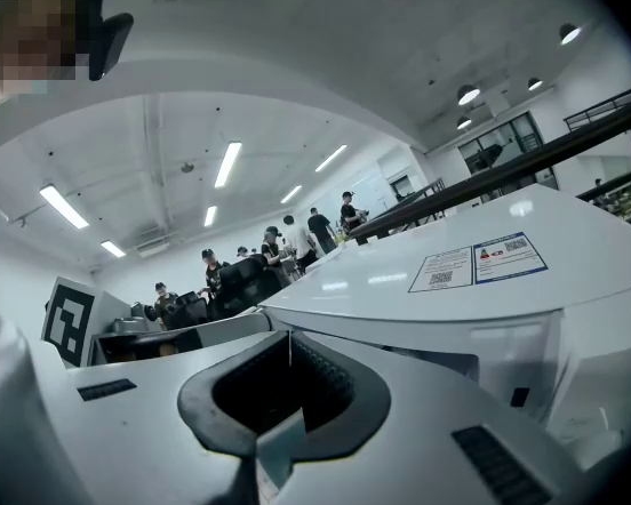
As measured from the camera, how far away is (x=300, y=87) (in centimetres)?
99.4

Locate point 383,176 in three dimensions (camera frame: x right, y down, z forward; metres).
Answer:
(1.861, -2.008, 4.278)

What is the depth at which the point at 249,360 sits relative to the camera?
70 millimetres

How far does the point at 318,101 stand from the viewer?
4.026 feet

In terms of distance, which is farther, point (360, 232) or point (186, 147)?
point (186, 147)

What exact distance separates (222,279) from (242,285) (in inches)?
5.95

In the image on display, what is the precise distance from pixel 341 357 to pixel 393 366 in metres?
0.024

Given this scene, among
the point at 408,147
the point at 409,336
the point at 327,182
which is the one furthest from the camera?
the point at 327,182

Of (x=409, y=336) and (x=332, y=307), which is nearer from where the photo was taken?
(x=409, y=336)

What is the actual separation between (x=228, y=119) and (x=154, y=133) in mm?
1175

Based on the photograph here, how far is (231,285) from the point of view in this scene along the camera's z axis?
1.108 meters

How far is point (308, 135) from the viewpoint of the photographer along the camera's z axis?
11.320 ft

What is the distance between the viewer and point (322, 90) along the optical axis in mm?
1122

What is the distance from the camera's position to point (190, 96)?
139.0 cm

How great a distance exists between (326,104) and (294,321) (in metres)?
1.849

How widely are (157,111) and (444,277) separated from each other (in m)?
2.890

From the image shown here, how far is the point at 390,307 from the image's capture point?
4.63 inches

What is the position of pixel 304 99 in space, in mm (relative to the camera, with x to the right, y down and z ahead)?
(-58, -1279, 1143)

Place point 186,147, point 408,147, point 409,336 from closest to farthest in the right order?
point 409,336, point 186,147, point 408,147

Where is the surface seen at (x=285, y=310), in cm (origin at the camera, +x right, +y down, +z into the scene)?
(-3.9, 7.8, 22.2)

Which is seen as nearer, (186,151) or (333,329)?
(333,329)

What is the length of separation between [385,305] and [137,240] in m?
5.334

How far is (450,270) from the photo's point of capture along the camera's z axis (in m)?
0.114
